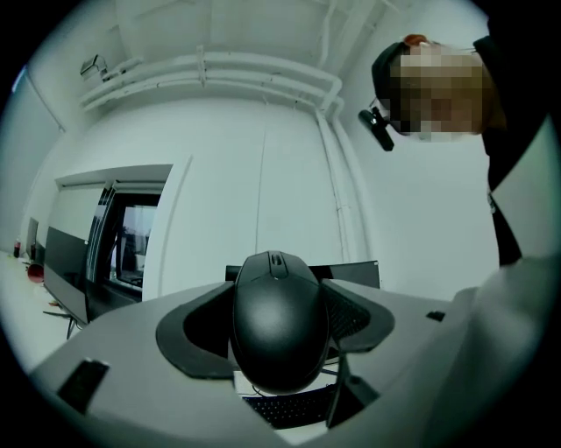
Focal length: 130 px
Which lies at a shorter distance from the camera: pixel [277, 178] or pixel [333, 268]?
pixel [333, 268]
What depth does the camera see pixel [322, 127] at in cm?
106.2
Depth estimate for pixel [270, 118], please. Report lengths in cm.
103.1
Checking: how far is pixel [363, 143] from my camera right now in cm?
113.8
